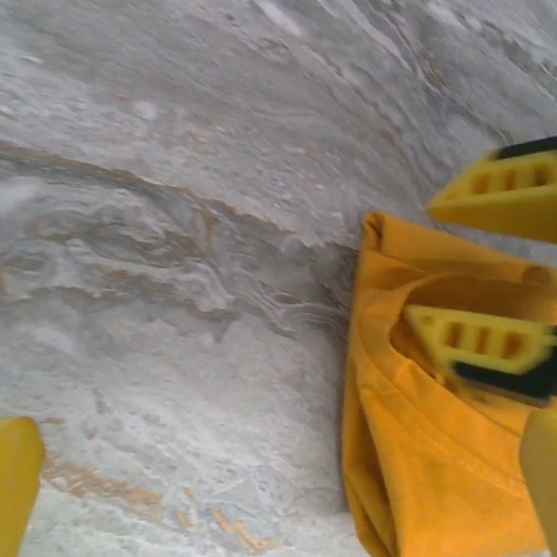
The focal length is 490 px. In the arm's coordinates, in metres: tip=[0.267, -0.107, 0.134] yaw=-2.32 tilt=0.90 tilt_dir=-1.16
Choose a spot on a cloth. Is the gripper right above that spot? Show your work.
Cloth: at (433, 481)
Spot straight below the gripper: (143, 440)
Error right in the image ~ 0.108 m
Error up in the image ~ -0.016 m
Image right, in the arm's axes = (cos(yaw), sin(yaw)) = (cos(-2.32), sin(-2.32)) = (-0.681, -0.732)
Image up, in the arm's axes = (-sin(yaw), cos(yaw)) = (0.732, -0.681)
Move = error right * image right + error up * image up = 0.108 * (-0.681, -0.732) + (-0.016) * (0.732, -0.681) = (-0.085, -0.068) m
Target = tip + move = (0.267, -0.107) + (-0.085, -0.068) = (0.182, -0.175) m
Length of the move = sqrt((-0.085)**2 + (-0.068)**2) = 0.109 m
Lined up (within 0.02 m)? 0.109 >= 0.02, so no
